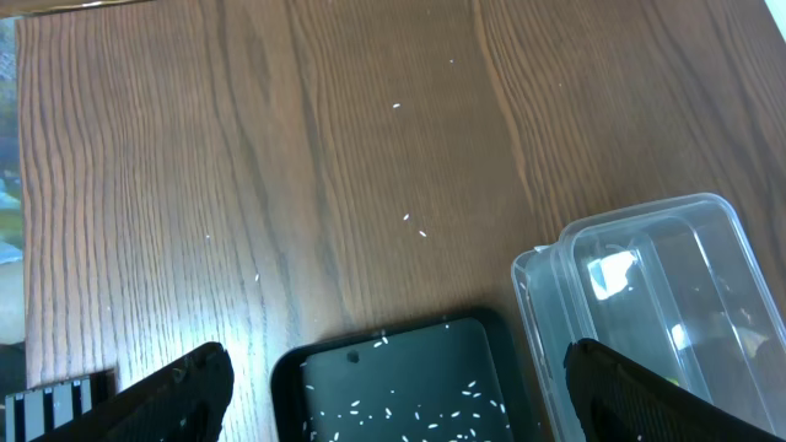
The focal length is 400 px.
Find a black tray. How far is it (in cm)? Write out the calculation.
Pixel: (372, 386)
Edge pixels: (272, 375), (521, 375)
Apparent span = 521 - 272 = 249 px
Real span ~ 20.6 cm
Depth = focal length * real span / apparent span = 400 * 20.6 / 249 = 33.1 cm
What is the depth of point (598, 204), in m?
0.378
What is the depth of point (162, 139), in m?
0.361
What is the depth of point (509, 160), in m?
0.381
